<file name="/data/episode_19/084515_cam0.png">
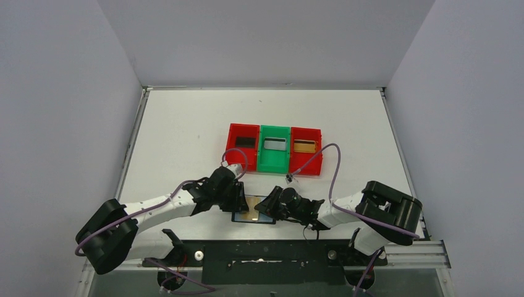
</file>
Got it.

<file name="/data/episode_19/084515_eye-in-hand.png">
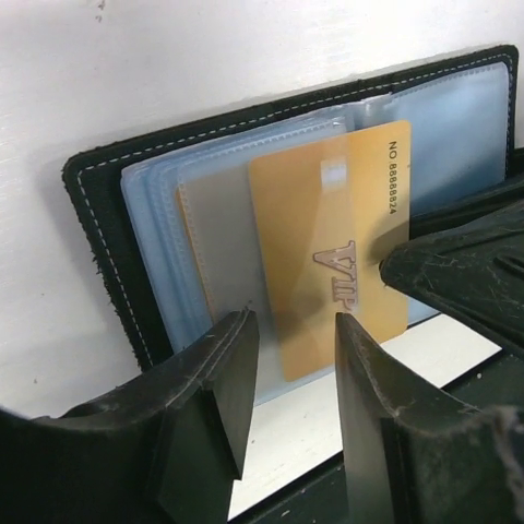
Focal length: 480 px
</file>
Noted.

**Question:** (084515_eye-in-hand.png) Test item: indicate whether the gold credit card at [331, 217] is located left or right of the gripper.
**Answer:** Right!

